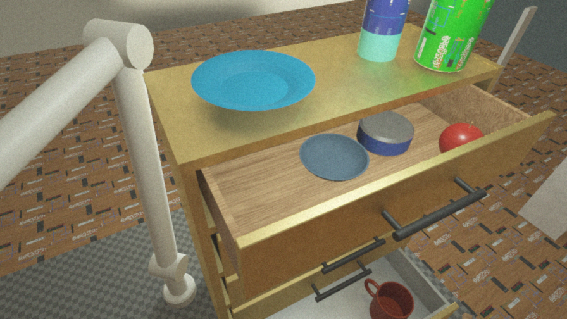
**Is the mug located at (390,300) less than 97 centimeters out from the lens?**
yes

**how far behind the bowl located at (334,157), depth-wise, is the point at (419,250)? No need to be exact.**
147 centimeters

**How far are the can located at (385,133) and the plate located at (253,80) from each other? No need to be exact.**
21 centimeters

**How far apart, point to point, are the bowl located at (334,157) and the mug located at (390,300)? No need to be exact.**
50 centimeters

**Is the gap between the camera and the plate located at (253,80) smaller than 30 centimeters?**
no

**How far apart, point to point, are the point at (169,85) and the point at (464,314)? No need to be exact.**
84 centimeters

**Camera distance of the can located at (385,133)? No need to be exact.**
47 centimeters

